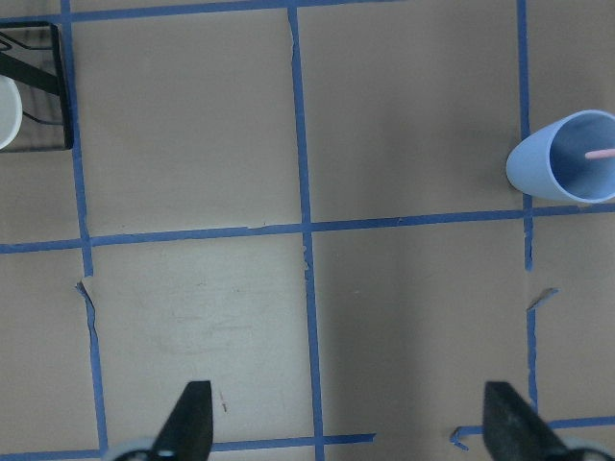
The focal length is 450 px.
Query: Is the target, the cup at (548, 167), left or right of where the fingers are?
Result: Right.
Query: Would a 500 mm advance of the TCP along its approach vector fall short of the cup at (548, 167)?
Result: No.
